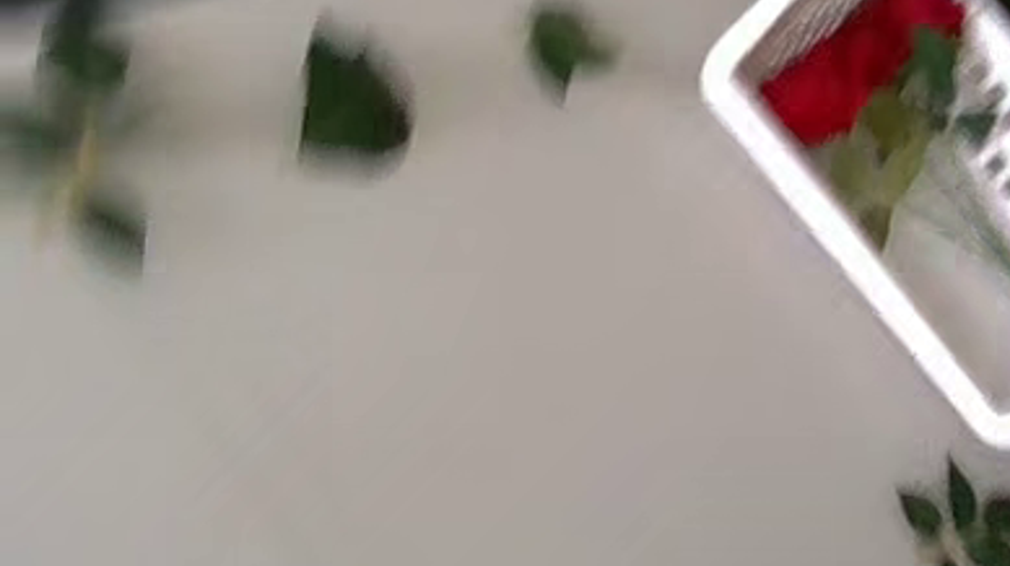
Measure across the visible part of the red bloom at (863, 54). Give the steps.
Real span ≈ 6.1 cm
Edge pixels: (841, 27), (887, 83)
Apparent span = √((887 − 841)² + (83 − 27)²) = 72 px
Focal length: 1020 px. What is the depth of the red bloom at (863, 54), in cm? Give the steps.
Distance from the camera = focal length × real span ÷ apparent span = 1020 × 6.1 ÷ 72 = 86.4 cm
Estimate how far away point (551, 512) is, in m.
0.56
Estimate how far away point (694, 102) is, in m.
0.79
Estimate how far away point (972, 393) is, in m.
0.74
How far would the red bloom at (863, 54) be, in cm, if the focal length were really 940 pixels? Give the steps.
Distance from the camera = focal length × real span ÷ apparent span = 940 × 6.1 ÷ 72 = 79.6 cm
